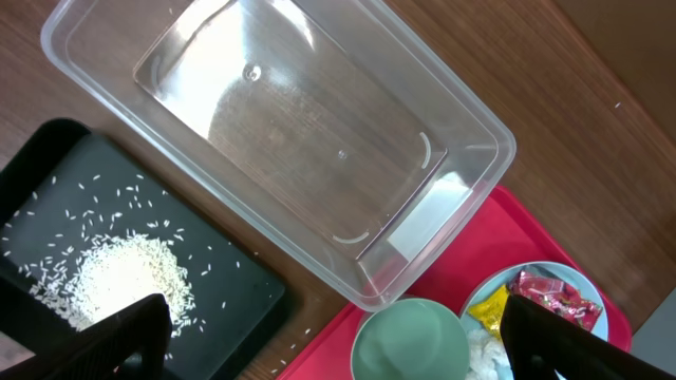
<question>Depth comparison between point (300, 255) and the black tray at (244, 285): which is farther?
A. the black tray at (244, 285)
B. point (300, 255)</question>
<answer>A</answer>
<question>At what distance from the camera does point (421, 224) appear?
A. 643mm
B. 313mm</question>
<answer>B</answer>
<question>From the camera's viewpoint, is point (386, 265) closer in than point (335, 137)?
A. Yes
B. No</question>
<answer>A</answer>
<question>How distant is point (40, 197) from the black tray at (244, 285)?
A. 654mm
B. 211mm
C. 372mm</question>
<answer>B</answer>
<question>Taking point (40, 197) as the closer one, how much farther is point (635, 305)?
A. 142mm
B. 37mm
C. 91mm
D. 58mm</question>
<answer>C</answer>
